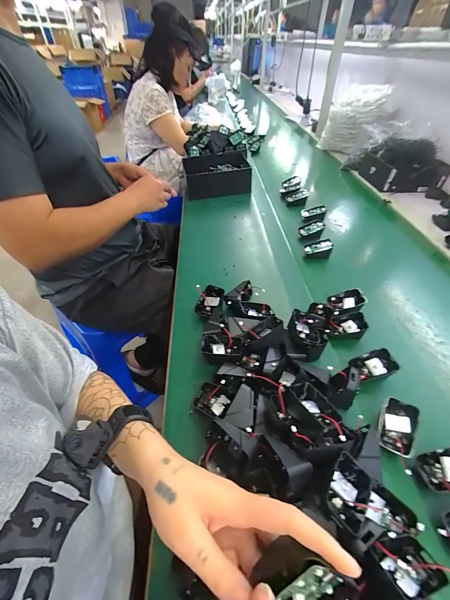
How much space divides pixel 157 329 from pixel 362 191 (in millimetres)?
1016

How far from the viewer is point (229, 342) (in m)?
0.464

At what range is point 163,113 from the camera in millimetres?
1209

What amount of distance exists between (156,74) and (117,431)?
1.571 m

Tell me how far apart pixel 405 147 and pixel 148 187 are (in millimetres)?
995

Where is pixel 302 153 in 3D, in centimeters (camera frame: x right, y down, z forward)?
(46.3, -87.5, 160.1)

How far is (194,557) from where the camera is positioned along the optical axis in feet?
0.597

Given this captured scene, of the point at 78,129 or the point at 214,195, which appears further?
the point at 214,195

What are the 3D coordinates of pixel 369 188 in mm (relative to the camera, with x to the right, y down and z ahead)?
(578, -445, 1071)

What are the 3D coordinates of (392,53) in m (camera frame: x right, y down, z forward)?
(0.977, -1.438, 1.557)

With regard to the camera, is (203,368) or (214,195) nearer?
(203,368)

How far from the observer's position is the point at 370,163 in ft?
3.481

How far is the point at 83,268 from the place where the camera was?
0.628m

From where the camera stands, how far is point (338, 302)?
0.572 meters

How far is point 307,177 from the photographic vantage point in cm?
174.7

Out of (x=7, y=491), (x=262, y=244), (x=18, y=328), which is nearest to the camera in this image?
(x=7, y=491)

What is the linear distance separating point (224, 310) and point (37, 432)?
1.275ft

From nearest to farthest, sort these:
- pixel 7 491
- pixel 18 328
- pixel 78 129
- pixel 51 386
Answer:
pixel 7 491 < pixel 18 328 < pixel 51 386 < pixel 78 129

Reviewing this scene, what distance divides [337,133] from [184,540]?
1.561m

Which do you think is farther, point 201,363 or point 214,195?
point 214,195

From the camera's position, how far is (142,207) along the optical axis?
0.618m

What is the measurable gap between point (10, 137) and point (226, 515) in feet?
1.895

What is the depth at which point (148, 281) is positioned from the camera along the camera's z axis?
0.672 m
